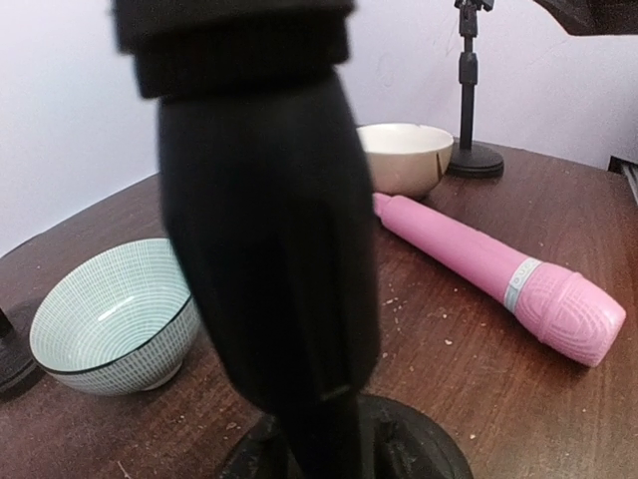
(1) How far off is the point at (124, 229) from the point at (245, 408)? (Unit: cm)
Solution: Approx. 30.7 cm
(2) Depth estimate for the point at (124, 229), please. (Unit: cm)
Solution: Approx. 35.9 cm
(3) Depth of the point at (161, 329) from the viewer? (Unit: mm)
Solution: Approx. 130 mm
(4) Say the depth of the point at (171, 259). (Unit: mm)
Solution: Approx. 198 mm
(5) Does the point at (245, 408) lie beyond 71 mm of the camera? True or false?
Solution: True
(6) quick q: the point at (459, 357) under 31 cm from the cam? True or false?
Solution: True
